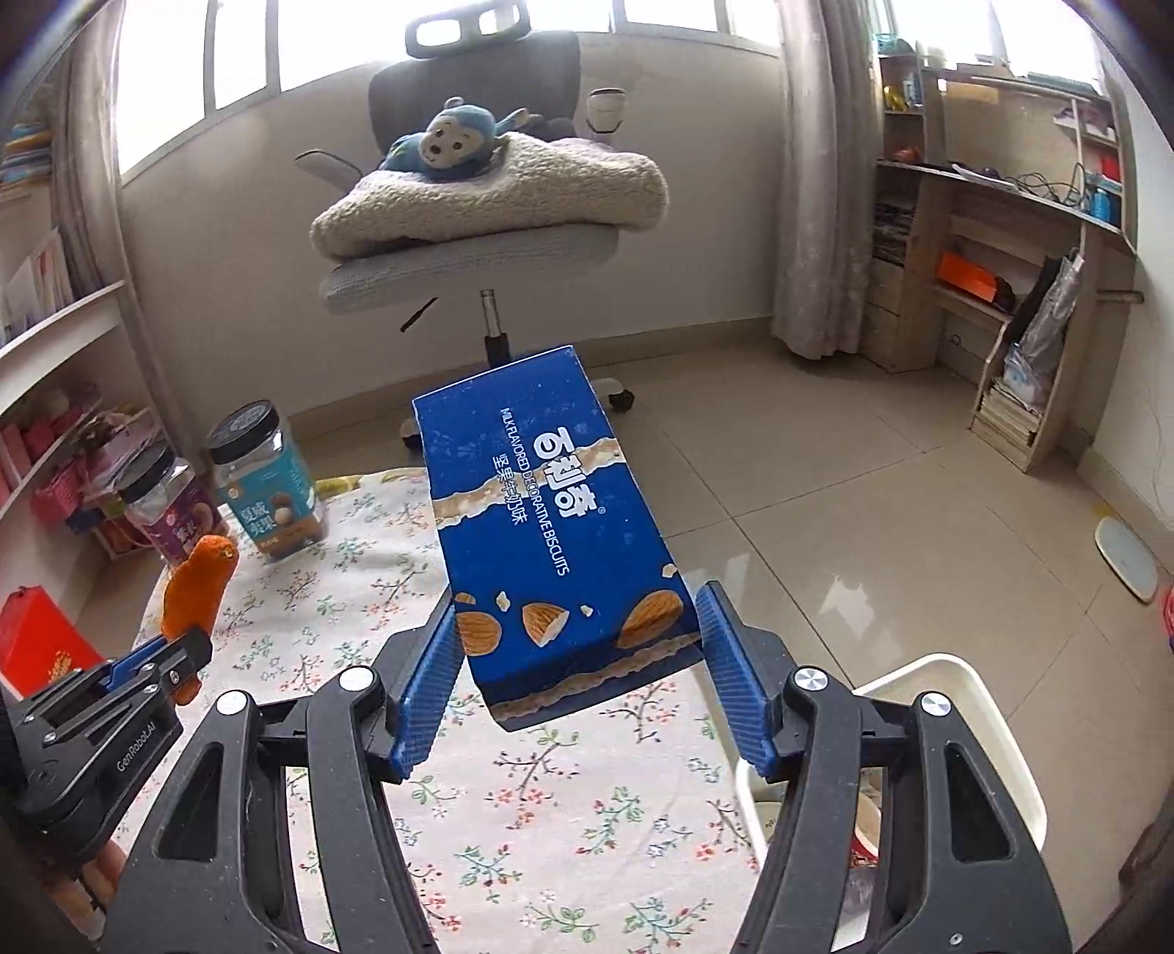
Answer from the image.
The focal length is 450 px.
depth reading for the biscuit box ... 0.10 m
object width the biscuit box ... 0.05 m
